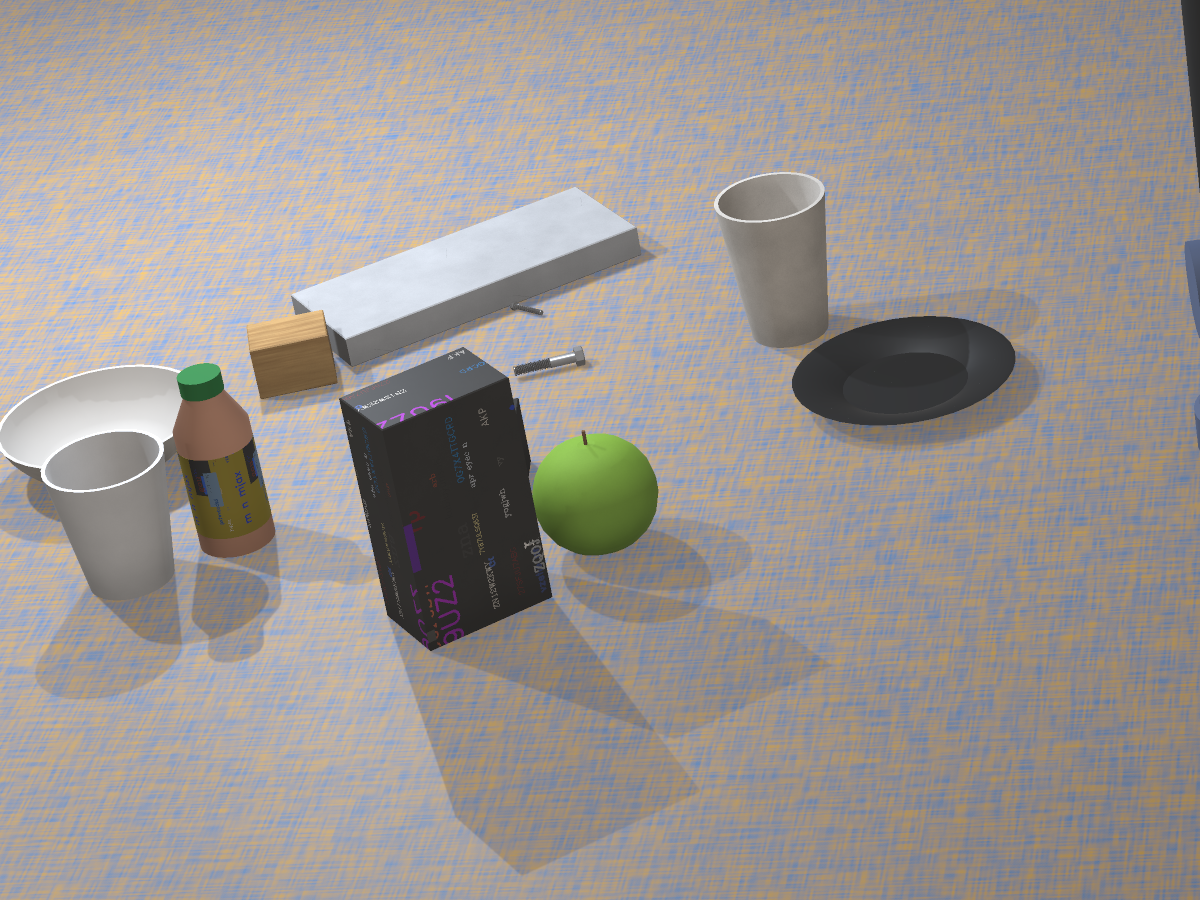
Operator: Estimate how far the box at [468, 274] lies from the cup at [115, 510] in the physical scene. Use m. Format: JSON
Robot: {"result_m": 0.44}
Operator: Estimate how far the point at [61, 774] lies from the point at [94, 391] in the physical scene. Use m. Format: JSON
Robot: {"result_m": 0.47}
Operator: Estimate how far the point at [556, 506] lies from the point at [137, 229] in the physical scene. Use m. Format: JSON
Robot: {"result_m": 0.74}
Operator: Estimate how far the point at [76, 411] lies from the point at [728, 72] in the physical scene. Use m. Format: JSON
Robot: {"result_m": 0.69}
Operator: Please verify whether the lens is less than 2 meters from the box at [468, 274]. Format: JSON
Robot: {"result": false}
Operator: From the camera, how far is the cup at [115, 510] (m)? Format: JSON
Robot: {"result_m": 2.69}
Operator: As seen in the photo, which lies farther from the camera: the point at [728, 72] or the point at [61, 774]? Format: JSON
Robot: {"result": "point at [728, 72]"}
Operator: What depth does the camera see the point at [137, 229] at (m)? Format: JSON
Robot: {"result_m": 3.26}
